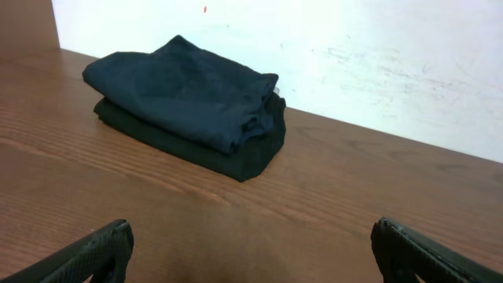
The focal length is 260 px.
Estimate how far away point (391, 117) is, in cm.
60.1
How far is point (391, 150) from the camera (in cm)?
54.8
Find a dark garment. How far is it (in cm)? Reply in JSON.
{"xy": [191, 91], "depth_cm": 43.3}
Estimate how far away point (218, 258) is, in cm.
26.1
